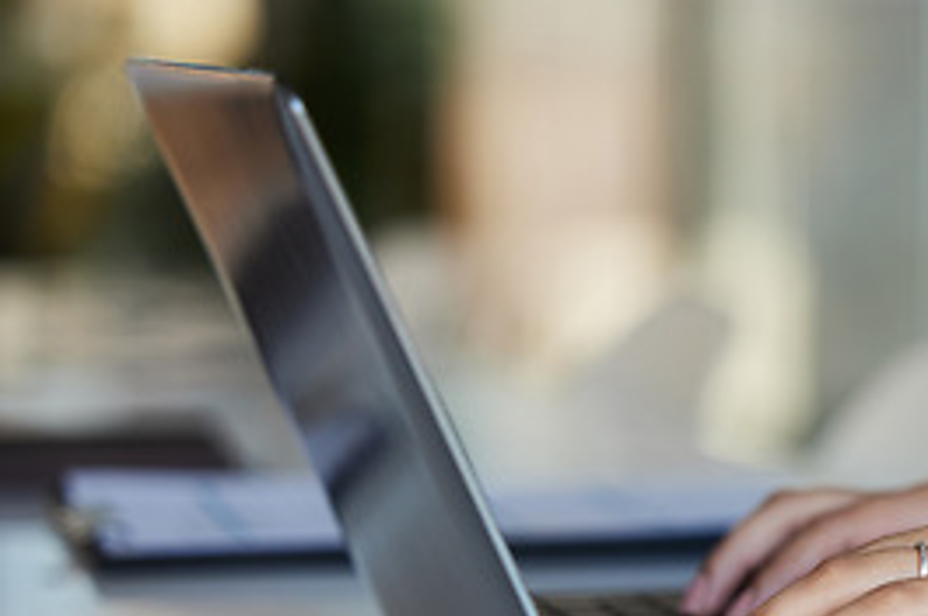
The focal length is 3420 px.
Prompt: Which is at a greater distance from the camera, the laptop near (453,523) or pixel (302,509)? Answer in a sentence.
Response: The farther one is pixel (302,509).

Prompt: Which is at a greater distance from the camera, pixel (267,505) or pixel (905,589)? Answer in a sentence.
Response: The farther one is pixel (267,505).

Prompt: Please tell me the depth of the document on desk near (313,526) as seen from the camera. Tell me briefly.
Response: 1.43 m or so.

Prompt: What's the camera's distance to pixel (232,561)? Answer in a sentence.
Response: It's about 1.39 m away.

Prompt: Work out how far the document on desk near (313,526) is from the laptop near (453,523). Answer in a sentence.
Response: That's roughly 0.46 m.

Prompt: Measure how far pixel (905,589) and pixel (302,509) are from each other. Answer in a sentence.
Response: The distance is about 0.51 m.

